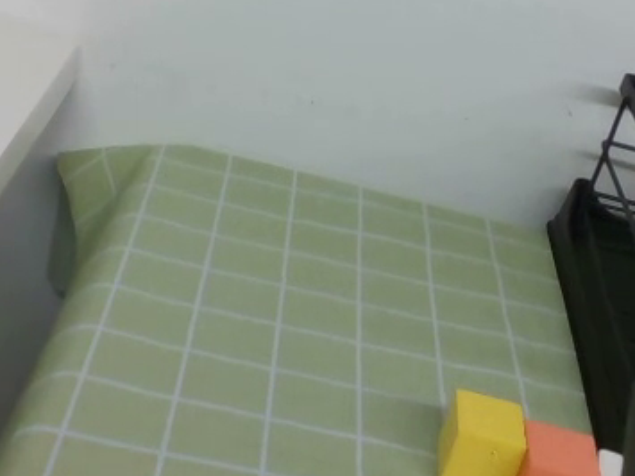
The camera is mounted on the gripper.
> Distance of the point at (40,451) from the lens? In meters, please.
0.527 m.
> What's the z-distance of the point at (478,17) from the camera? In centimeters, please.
76.7 cm.
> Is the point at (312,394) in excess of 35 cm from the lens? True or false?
True.
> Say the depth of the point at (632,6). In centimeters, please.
75.7 cm.
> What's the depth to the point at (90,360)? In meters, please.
0.593 m.
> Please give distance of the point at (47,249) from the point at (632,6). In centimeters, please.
49.9 cm.
